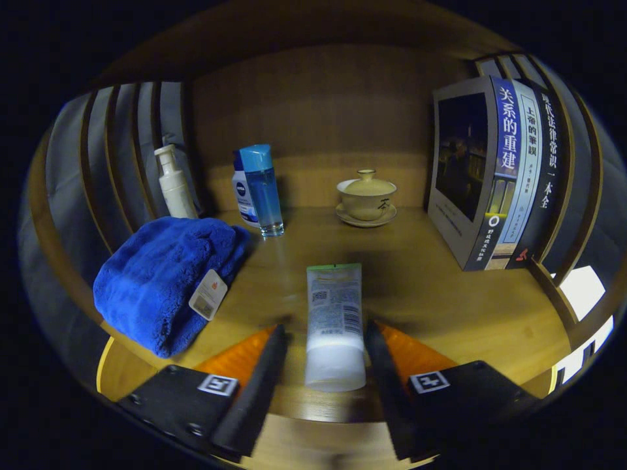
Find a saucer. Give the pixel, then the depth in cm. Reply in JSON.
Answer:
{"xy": [367, 223], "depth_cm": 32.3}

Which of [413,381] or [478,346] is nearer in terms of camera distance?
[413,381]

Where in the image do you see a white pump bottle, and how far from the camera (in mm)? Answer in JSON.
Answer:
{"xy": [174, 183], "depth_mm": 266}

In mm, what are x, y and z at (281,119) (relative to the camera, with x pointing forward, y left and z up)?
(309, 56, 222)

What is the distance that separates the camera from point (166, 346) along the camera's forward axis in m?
0.131

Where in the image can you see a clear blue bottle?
(261, 189)

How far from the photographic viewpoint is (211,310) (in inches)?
7.82

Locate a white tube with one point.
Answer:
[334, 323]

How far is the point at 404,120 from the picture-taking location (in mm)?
279

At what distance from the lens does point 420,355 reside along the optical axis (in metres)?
0.085

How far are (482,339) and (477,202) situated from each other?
0.551ft

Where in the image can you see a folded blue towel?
(165, 280)

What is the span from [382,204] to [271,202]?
160 millimetres

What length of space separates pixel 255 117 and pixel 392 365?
1.337ft

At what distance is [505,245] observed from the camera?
0.183m

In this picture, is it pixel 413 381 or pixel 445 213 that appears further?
pixel 445 213

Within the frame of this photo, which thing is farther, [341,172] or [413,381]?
[341,172]

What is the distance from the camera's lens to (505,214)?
16.0cm

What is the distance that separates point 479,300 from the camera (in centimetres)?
17.9

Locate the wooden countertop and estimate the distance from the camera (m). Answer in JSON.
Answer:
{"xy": [439, 300], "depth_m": 0.196}

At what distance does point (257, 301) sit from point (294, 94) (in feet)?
1.170

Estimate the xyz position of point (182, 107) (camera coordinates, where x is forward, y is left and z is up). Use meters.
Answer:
(0.269, 0.248, 0.274)

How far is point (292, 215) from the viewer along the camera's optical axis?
0.387 metres
